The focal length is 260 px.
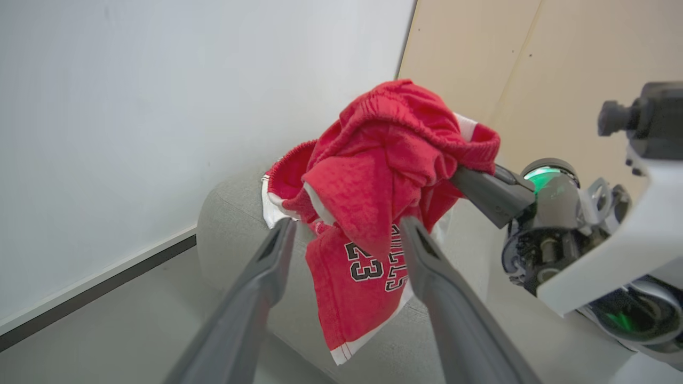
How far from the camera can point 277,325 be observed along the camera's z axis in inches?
18.47

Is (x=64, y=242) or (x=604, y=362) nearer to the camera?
(x=64, y=242)

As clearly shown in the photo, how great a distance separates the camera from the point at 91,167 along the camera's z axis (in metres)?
0.497

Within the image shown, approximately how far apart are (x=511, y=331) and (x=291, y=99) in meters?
1.048

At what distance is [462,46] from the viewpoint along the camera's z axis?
112.8 cm

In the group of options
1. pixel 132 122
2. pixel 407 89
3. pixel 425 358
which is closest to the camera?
pixel 407 89

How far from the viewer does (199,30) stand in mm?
567

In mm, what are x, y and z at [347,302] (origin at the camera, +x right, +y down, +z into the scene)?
(5, 86, 223)

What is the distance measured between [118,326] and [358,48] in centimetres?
126.7

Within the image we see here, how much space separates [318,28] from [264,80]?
291 mm

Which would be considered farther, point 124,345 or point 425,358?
point 124,345

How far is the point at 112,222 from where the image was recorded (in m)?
0.571

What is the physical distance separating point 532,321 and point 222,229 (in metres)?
0.979

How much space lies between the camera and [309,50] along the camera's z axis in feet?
2.893

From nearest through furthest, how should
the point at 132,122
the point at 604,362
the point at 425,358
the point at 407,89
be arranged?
the point at 407,89
the point at 425,358
the point at 132,122
the point at 604,362

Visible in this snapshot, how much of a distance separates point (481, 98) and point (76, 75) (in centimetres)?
135.0

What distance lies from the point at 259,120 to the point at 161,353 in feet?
2.189

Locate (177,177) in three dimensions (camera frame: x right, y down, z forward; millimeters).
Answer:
(-429, -67, 666)

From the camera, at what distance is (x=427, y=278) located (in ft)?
0.254

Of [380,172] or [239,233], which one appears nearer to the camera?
[380,172]

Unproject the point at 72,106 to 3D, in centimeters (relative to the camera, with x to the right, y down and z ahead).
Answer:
(-48.0, -17.3, 43.6)

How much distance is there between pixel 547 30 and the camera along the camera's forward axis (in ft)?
2.908

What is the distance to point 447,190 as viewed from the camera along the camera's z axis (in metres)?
0.179
